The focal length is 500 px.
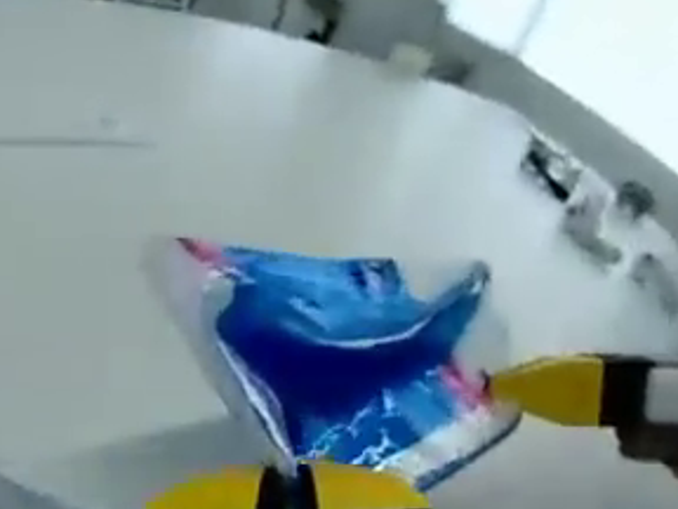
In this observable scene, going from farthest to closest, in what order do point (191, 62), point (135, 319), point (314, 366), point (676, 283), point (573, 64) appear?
point (573, 64) → point (676, 283) → point (191, 62) → point (135, 319) → point (314, 366)

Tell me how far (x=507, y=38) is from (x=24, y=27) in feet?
7.654

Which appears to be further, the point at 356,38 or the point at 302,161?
the point at 356,38

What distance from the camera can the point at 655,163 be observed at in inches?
71.63

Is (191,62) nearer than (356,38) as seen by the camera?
Yes

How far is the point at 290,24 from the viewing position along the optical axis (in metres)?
2.947

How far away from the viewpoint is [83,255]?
26.6 cm

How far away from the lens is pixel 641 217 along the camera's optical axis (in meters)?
1.289

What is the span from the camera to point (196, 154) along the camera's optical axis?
427 mm

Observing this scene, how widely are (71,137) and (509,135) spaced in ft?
3.677

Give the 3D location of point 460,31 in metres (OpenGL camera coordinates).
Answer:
(0.693, 1.202, -2.497)

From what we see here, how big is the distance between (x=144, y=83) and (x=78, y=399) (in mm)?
425

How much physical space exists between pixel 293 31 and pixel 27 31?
2674 mm

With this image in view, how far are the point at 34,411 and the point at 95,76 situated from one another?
424 mm

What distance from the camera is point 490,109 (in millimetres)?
1478

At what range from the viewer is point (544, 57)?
216.4cm

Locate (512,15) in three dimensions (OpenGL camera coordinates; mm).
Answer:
(923, 1206, -2256)

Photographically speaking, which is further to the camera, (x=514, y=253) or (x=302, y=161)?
(x=514, y=253)

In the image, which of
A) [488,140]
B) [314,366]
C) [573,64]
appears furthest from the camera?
[573,64]

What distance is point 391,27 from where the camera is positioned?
1.346m

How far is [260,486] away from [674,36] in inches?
93.36

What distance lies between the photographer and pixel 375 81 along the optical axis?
1.029 meters

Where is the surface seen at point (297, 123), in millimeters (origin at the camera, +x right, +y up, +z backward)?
(-48, 160, -600)
